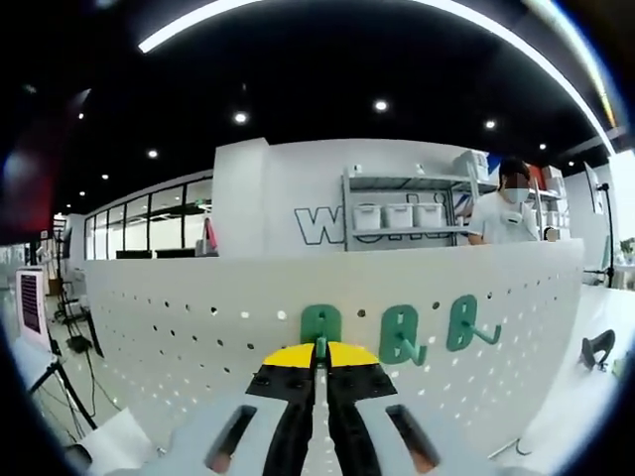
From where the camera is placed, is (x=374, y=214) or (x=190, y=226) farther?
(x=190, y=226)

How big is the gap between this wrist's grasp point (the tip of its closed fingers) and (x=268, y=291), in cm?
5.2

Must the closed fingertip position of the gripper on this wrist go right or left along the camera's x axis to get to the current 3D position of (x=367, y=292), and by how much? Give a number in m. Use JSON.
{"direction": "right", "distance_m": 0.018}

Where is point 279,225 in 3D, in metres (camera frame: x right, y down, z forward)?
(-0.511, -0.242, 2.550)

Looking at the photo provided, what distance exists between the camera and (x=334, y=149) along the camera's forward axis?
8.386 feet

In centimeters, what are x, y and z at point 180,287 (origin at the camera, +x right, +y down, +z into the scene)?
(-10.9, 3.3, 13.4)

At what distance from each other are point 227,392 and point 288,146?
113.47 inches

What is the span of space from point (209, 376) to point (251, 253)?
232.6 cm

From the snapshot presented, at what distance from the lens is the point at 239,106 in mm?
2148

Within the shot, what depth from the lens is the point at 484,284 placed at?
119 millimetres

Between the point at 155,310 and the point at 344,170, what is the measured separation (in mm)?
1968

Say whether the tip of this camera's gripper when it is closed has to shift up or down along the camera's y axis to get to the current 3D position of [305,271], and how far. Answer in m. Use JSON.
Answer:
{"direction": "up", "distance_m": 0.039}

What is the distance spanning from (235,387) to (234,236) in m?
2.430

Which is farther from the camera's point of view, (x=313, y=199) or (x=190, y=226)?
(x=190, y=226)

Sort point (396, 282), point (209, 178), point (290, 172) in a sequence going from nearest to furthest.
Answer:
1. point (396, 282)
2. point (290, 172)
3. point (209, 178)

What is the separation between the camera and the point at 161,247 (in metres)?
3.150

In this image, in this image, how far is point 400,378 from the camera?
0.406 ft

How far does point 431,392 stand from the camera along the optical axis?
12.2 cm

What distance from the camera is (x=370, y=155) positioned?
2.526 meters

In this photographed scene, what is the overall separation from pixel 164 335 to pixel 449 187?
2921 mm

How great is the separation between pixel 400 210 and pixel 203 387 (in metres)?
2.075

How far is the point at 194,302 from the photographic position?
133mm

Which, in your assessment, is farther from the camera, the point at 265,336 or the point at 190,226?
the point at 190,226

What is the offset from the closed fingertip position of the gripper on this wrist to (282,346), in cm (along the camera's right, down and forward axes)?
(-3.7, 1.3, 0.1)

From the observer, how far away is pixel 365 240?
7.969 ft

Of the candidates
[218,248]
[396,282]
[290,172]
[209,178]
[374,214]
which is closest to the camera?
[396,282]

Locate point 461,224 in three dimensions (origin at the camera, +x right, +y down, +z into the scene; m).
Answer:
(1.605, -0.235, 1.994)
